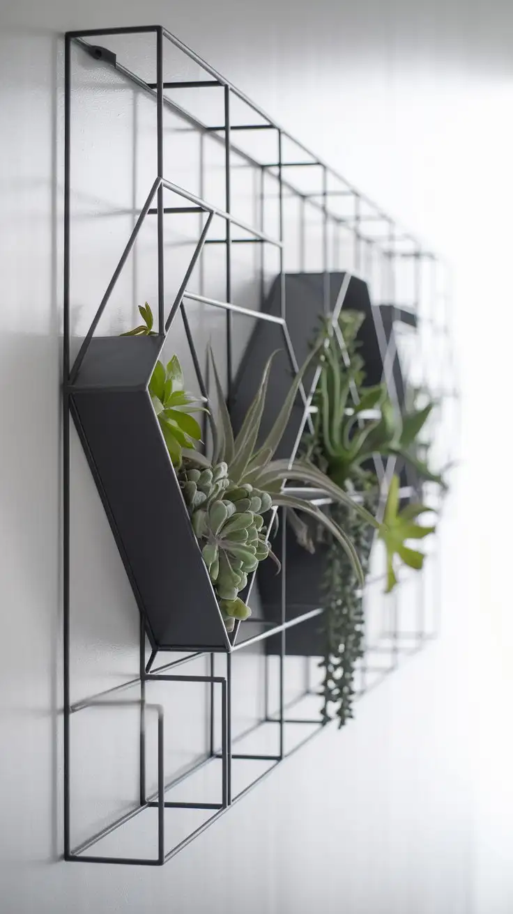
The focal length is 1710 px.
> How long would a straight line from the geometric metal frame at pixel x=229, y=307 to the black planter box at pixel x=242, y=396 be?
171 mm
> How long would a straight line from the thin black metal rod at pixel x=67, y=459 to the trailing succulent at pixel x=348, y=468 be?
426 mm
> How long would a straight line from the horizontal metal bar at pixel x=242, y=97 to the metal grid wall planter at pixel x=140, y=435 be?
280 mm
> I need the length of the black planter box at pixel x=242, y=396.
312 mm
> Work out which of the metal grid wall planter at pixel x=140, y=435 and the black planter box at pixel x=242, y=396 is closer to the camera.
the metal grid wall planter
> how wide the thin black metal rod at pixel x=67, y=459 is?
3 mm
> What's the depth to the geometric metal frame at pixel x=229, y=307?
1142 mm
